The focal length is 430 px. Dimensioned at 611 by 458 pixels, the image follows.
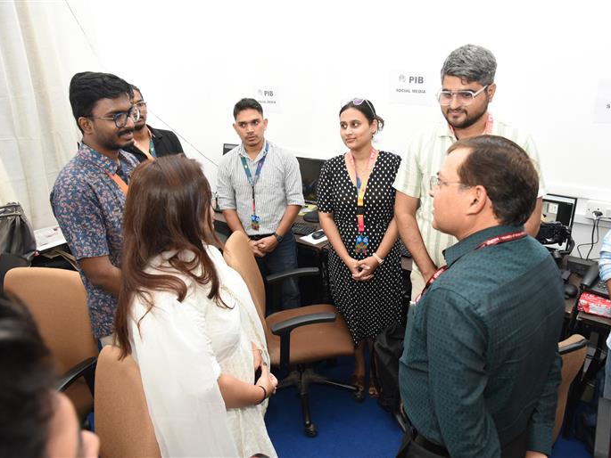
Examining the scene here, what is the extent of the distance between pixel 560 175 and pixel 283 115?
7.12ft

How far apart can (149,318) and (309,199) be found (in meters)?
2.46

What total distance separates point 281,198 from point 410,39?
138 centimetres

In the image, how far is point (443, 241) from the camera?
187 cm

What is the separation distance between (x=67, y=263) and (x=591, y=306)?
10.7 feet

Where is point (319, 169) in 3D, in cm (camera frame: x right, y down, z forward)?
(11, -47, 335)

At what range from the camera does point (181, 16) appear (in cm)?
397

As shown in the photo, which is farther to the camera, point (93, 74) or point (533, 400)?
point (93, 74)

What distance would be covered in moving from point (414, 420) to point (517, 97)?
2.17 meters

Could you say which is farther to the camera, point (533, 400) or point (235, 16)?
point (235, 16)

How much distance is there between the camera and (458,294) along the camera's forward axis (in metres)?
0.95

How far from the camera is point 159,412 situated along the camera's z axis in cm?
119

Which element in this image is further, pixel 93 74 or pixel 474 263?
pixel 93 74

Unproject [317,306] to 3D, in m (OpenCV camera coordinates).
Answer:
(0.07, 0.45, 2.51)

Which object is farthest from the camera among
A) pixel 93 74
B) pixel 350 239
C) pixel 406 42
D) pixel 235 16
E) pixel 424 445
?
pixel 235 16

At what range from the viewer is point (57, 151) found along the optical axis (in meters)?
3.62

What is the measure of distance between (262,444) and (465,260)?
97 centimetres

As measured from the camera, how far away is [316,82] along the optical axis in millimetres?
3409

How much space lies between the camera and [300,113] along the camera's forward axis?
3.58 m

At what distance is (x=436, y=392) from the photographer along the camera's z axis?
104 centimetres

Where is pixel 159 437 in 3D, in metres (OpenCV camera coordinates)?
(-0.41, 0.59, 1.21)

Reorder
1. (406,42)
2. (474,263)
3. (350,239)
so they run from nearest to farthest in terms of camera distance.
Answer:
(474,263)
(350,239)
(406,42)

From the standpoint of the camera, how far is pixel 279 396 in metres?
2.62
